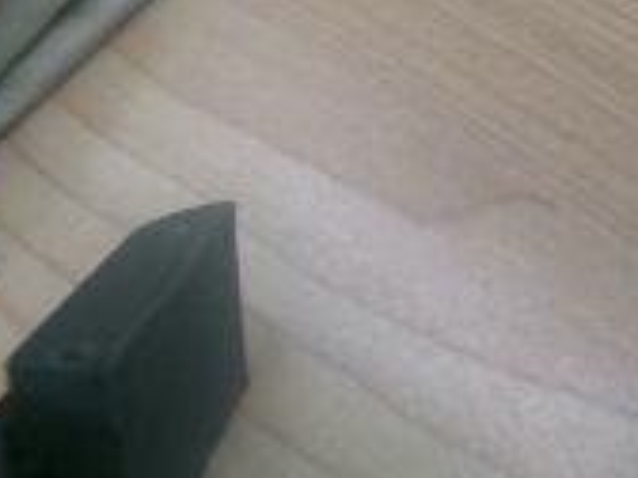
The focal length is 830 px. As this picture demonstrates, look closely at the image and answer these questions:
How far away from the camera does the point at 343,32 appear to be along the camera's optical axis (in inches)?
5.18

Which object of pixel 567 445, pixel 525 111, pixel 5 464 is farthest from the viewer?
pixel 525 111

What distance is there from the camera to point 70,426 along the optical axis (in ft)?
0.216

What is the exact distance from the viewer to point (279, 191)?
0.120 m

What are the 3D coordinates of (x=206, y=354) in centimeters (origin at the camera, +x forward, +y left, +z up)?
(8.3, 1.0, -1.1)

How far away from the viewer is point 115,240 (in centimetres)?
11.9

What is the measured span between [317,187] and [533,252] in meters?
0.032

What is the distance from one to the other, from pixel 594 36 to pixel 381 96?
0.036 m

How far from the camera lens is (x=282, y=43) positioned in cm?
13.2

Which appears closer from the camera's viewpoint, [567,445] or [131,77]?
[567,445]

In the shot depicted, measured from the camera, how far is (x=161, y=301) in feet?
0.241

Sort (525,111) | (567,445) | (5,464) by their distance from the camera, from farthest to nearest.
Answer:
(525,111) > (567,445) > (5,464)

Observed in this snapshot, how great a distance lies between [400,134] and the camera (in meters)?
0.121

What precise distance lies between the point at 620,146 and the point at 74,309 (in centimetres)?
8.0

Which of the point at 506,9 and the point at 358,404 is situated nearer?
the point at 358,404

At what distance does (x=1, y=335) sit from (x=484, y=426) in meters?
0.064

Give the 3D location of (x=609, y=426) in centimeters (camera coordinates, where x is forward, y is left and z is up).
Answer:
(9.8, -3.6, -2.3)

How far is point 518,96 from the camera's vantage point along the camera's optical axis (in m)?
0.122

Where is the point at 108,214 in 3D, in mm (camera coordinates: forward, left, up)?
(122, 29, 4)

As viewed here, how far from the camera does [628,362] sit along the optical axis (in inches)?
3.98

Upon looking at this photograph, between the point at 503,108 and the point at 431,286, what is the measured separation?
0.102ft

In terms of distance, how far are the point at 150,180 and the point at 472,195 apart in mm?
46
